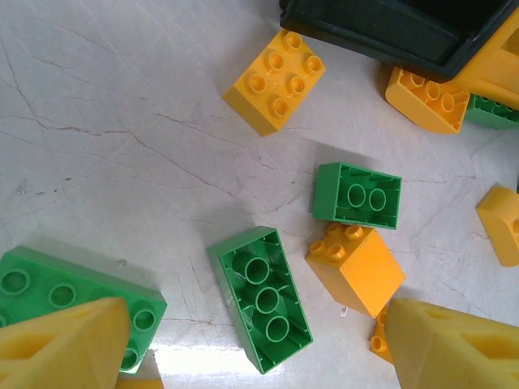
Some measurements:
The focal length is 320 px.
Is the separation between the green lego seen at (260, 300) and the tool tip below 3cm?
no
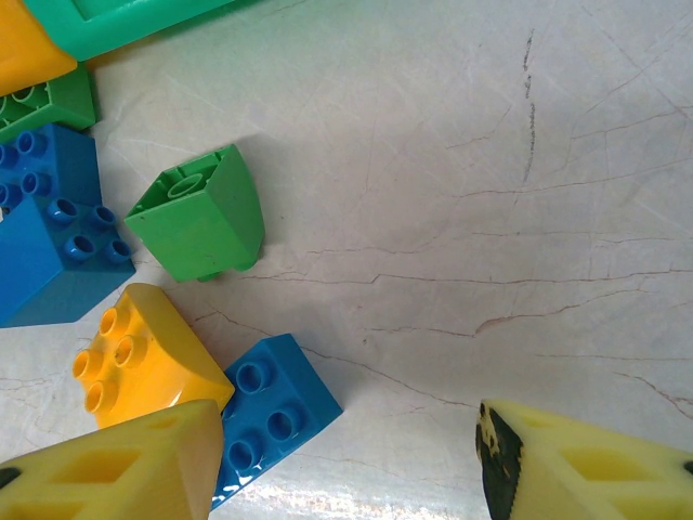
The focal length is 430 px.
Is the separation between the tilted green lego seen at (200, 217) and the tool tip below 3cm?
no
